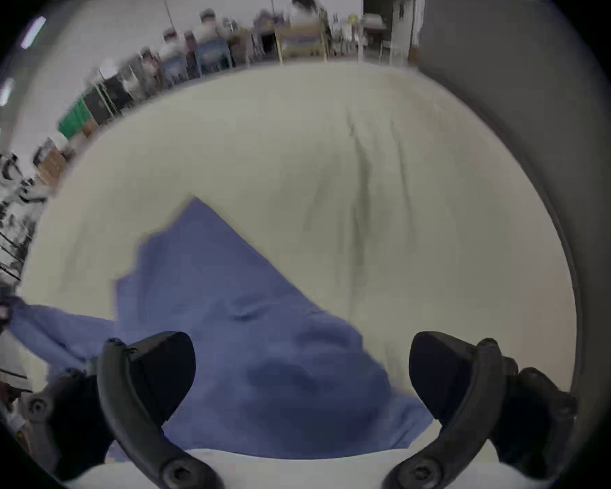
Any idea how far the point at (x=395, y=403) is from the point at (x=287, y=140)? [metres] Number only.
0.33
farther from camera: the point at (x=437, y=321) or the point at (x=395, y=403)?
point at (x=437, y=321)
In this image, is the point at (x=330, y=241) over 0.13 metres away from the camera? Write 1 for yes and 0 for no.
1
